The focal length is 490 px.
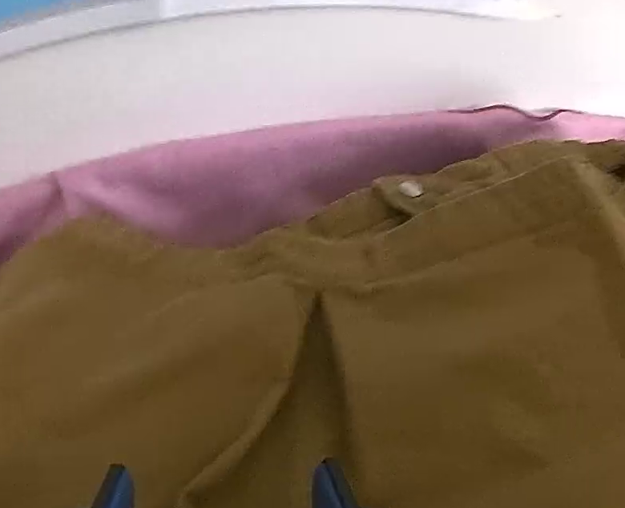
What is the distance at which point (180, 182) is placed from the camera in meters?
0.27

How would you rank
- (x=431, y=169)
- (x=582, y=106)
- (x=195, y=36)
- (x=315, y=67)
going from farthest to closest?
(x=582, y=106)
(x=431, y=169)
(x=315, y=67)
(x=195, y=36)

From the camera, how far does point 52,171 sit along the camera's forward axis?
25.1 centimetres

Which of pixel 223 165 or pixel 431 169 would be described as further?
pixel 431 169

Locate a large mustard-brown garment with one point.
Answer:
[378, 377]

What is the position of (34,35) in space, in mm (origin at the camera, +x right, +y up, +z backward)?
(-131, 119, -207)

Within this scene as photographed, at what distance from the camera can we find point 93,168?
0.26 metres

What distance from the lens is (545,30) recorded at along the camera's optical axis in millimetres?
331

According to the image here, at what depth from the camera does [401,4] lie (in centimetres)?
28.1

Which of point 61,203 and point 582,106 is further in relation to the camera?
point 582,106

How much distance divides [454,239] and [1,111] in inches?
9.10

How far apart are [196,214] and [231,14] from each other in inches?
4.66

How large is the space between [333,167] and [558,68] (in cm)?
22.6

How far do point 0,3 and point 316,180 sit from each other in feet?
0.68

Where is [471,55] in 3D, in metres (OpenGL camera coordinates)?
(0.116, 0.144, -0.322)

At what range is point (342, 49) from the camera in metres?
0.28

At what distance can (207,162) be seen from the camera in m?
0.28

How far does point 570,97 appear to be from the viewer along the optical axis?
0.38 m
